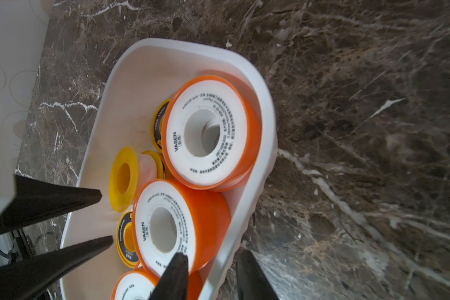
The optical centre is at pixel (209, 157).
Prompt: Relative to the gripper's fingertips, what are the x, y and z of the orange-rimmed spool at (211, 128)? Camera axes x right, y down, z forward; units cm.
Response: -0.1, -7.0, 4.0

